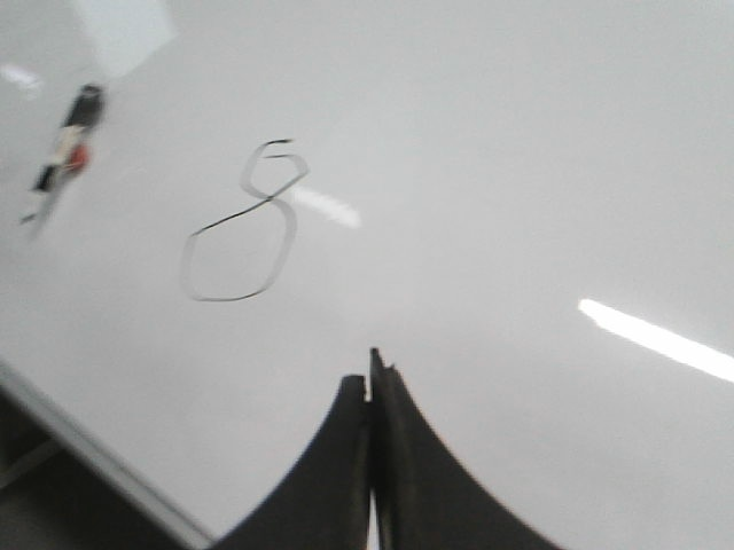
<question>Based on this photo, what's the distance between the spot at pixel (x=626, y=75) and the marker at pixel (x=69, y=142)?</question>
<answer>19.4 inches.</answer>
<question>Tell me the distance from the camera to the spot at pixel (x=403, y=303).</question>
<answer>15.8 inches.</answer>
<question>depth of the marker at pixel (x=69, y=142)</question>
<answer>21.8 inches.</answer>
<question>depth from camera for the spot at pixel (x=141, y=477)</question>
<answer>18.4 inches.</answer>
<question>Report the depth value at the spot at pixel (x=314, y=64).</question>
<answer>18.2 inches.</answer>
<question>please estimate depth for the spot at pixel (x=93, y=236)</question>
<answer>21.0 inches.</answer>
